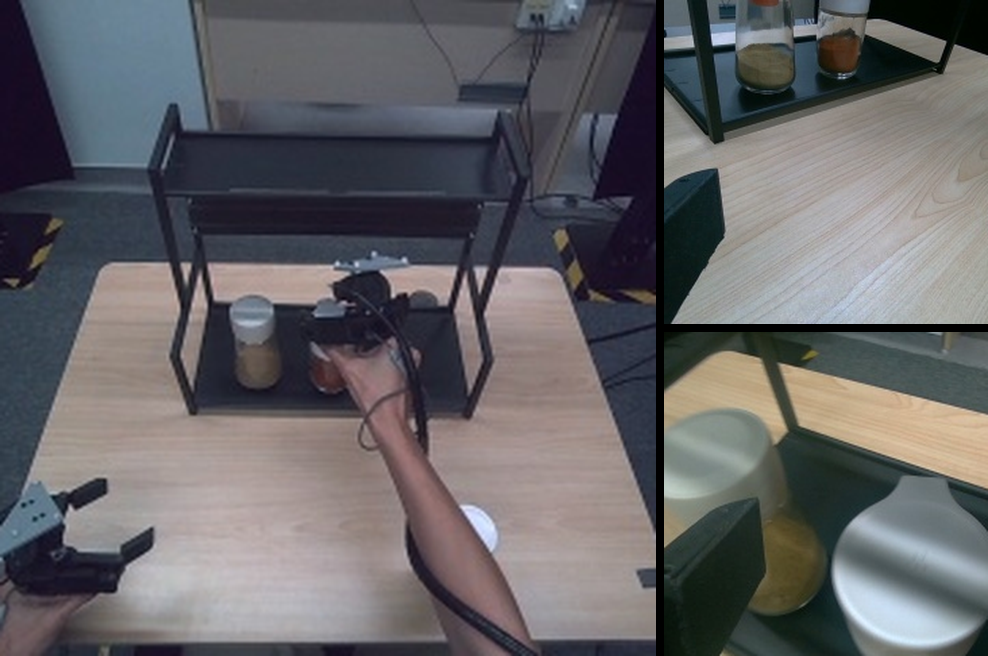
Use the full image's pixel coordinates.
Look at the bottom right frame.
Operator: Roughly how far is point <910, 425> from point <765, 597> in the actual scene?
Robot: Looks like 0.247m.
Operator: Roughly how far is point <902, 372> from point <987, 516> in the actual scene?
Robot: Looks like 1.364m.
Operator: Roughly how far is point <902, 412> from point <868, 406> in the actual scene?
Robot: Looks like 0.046m.
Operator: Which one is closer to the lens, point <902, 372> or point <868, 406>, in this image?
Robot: Point <868, 406> is nearer the lens.
